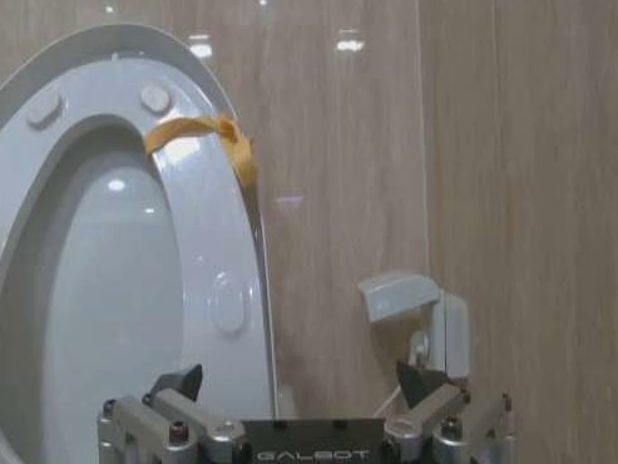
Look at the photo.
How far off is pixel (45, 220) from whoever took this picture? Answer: 0.448 metres
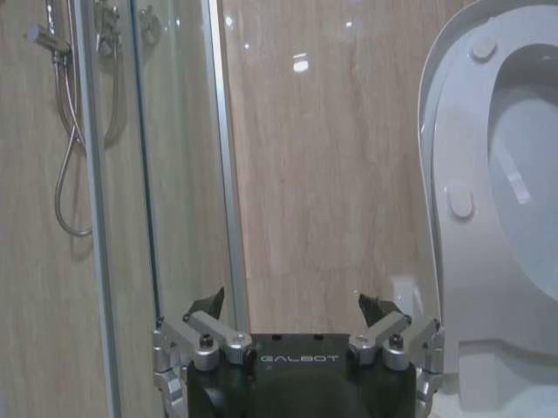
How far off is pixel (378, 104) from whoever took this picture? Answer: 0.756 metres
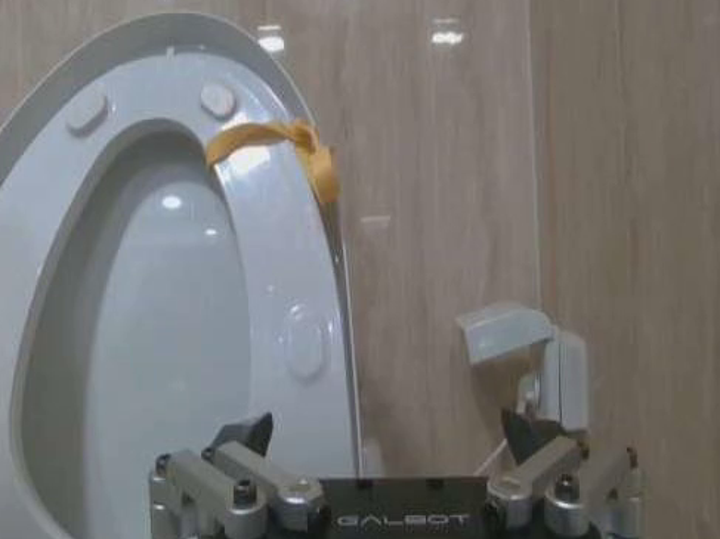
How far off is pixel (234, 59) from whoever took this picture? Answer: 0.505 metres
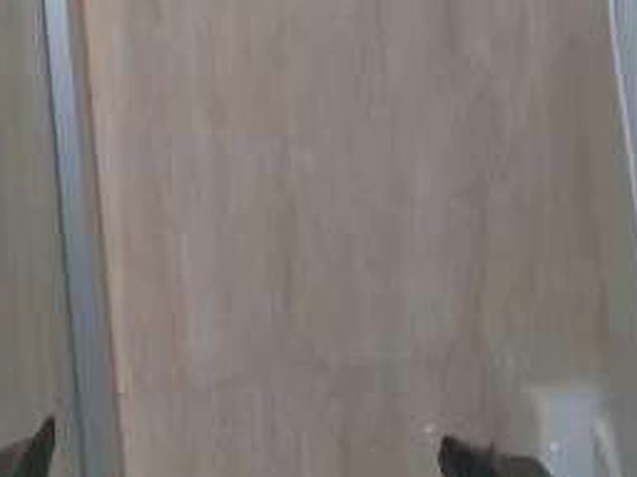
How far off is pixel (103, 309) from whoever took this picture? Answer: 0.766 metres
